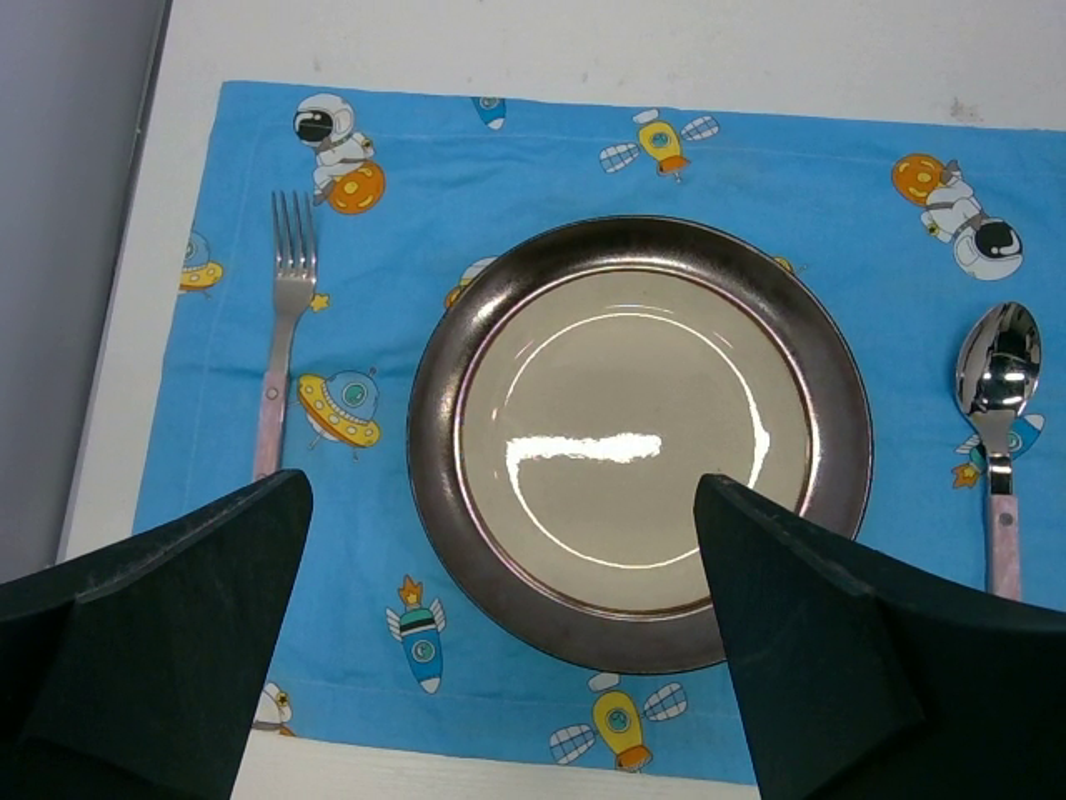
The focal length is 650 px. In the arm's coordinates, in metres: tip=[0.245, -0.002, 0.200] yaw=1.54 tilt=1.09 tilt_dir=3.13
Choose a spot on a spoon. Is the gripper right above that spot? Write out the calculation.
Spoon: pixel (996, 370)
Going straight down, the gripper lands at: (528, 517)
Offset right in the picture ≈ 0.232 m
Offset up in the picture ≈ 0.071 m
Picture right, in the arm's axes = (cos(yaw), sin(yaw)) = (cos(1.54), sin(1.54)) = (0.031, 1.000)
Picture up, in the arm's axes = (-sin(yaw), cos(yaw)) = (-1.000, 0.031)
Move = offset right × picture right + offset up × picture up = 0.232 × (0.031, 1.000) + 0.071 × (-1.000, 0.031) = (-0.064, 0.234) m
Target = tip + move = (0.245, -0.002) + (-0.064, 0.234) = (0.181, 0.232) m
Distance to move = √((-0.064)² + 0.234²) = 0.243 m
Lined up (within 0.02 m)? 0.243 ≥ 0.02, so no
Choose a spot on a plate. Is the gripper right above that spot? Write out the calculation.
Plate: pixel (627, 357)
Going straight down, the gripper lands at: (528, 517)
Offset right in the picture ≈ 0.051 m
Offset up in the picture ≈ 0.082 m
Picture right, in the arm's axes = (cos(yaw), sin(yaw)) = (cos(1.54), sin(1.54)) = (0.031, 1.000)
Picture up, in the arm's axes = (-sin(yaw), cos(yaw)) = (-1.000, 0.031)
Move = offset right × picture right + offset up × picture up = 0.051 × (0.031, 1.000) + 0.082 × (-1.000, 0.031) = (-0.080, 0.054) m
Target = tip + move = (0.245, -0.002) + (-0.080, 0.054) = (0.165, 0.052) m
Distance to move = √((-0.080)² + 0.054²) = 0.097 m
Lined up (within 0.02 m)? 0.097 ≥ 0.02, so no
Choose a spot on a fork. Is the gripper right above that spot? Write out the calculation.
Fork: pixel (293, 234)
Going straight down, the gripper lands at: (528, 517)
Offset right in the picture ≈ -0.136 m
Offset up in the picture ≈ 0.159 m
Picture right, in the arm's axes = (cos(yaw), sin(yaw)) = (cos(1.54), sin(1.54)) = (0.031, 1.000)
Picture up, in the arm's axes = (-sin(yaw), cos(yaw)) = (-1.000, 0.031)
Move = offset right × picture right + offset up × picture up = -0.136 × (0.031, 1.000) + 0.159 × (-1.000, 0.031) = (-0.163, -0.131) m
Target = tip + move = (0.245, -0.002) + (-0.163, -0.131) = (0.082, -0.133) m
Distance to move = √((-0.163)² + (-0.131)²) = 0.209 m
Lined up (within 0.02 m)? 0.209 ≥ 0.02, so no
